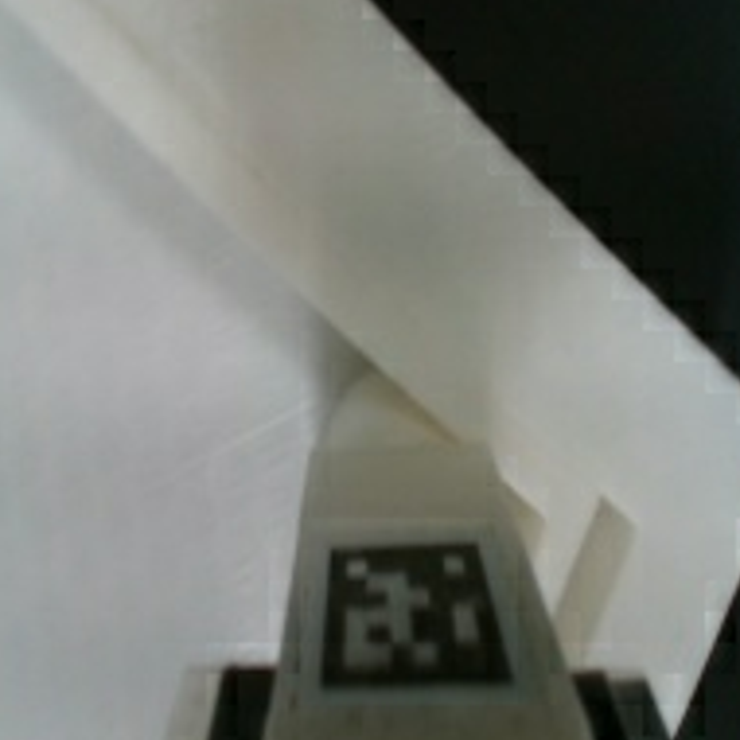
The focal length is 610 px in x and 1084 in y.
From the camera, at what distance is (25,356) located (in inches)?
5.05

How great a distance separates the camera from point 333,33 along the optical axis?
3.68 inches

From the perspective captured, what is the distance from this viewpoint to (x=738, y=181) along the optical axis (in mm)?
125

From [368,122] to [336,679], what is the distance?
52 mm

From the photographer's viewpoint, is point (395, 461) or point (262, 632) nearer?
point (395, 461)

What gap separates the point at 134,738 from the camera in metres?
0.144

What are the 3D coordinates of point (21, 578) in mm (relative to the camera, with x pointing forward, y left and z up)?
(137, 78, -26)

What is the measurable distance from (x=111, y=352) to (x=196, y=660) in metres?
0.044

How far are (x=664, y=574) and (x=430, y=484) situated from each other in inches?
1.96

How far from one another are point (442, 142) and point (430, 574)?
0.134 ft

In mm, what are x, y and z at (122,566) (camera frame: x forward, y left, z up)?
(136, 55, -25)

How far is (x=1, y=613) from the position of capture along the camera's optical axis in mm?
138

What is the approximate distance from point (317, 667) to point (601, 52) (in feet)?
0.301

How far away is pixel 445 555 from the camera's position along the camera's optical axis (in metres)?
0.077

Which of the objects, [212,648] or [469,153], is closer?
[469,153]

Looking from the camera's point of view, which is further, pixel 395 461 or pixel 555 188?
pixel 555 188

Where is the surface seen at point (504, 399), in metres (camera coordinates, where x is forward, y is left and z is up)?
(0.104, -0.023, -0.003)

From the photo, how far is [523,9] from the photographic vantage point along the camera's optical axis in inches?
4.68

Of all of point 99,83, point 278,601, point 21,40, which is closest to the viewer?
point 99,83

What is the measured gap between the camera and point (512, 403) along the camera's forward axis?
104mm

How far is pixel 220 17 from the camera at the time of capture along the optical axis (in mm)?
93

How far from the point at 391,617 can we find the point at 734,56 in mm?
99

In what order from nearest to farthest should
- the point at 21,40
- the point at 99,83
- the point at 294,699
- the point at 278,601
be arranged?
the point at 294,699, the point at 99,83, the point at 21,40, the point at 278,601
